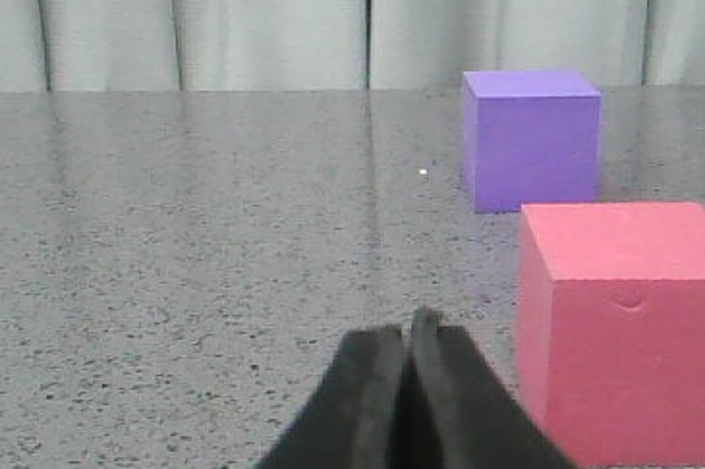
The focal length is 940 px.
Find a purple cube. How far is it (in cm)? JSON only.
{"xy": [528, 122], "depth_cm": 45.6}
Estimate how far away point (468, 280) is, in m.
0.396
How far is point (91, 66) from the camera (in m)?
0.725
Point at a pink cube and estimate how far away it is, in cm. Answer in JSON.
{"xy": [640, 296], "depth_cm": 25.9}
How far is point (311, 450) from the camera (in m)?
0.087
